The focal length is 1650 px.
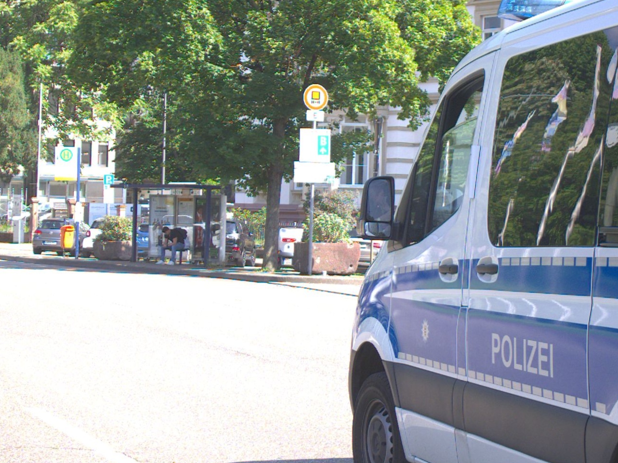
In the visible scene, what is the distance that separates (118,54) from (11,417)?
3214 centimetres

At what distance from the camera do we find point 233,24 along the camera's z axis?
46750 mm

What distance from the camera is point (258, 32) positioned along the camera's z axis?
43480 mm

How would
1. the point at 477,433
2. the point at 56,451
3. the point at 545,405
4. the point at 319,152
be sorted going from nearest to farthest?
the point at 545,405 → the point at 477,433 → the point at 56,451 → the point at 319,152

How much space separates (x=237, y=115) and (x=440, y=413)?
36.3 m

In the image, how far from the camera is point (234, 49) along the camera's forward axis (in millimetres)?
40767

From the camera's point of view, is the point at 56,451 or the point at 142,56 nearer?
the point at 56,451

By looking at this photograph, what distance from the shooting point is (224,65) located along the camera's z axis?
133 ft

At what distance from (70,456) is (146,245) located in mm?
40585

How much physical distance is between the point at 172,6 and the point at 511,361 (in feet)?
108

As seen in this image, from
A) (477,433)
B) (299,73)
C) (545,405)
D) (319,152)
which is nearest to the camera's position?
(545,405)

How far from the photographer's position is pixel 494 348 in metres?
6.73

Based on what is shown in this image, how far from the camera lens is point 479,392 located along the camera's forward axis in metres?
6.95

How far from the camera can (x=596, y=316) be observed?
224 inches

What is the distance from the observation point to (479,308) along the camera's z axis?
6.80m

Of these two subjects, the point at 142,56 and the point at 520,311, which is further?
the point at 142,56

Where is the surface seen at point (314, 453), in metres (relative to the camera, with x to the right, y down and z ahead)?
(0.04, 1.38, 10.35)

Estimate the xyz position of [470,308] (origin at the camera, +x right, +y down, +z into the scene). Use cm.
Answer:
(69, 33, 703)

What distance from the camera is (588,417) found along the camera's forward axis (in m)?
5.71

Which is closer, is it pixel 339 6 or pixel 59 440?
pixel 59 440

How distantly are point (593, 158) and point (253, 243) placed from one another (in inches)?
1967

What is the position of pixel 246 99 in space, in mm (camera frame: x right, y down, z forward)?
(-1536, -3227, 40616)

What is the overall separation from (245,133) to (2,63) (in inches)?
1485
